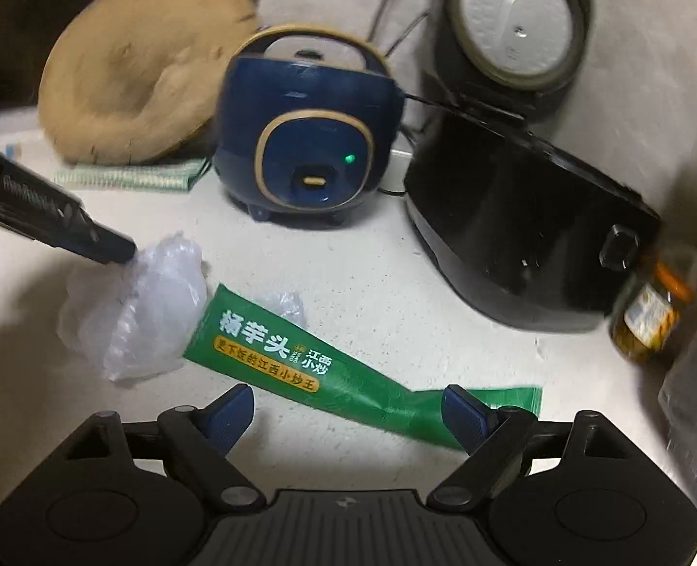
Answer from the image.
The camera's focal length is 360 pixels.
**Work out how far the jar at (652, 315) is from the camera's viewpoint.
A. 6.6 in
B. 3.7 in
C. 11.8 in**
C. 11.8 in

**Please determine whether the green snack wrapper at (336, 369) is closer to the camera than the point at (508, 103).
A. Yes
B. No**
A. Yes

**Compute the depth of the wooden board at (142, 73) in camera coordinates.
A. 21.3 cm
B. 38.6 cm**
B. 38.6 cm

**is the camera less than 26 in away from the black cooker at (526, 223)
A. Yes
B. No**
A. Yes

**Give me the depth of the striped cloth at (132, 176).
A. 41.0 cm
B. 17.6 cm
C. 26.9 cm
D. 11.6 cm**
A. 41.0 cm

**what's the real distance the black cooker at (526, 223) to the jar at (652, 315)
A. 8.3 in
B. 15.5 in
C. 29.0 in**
A. 8.3 in

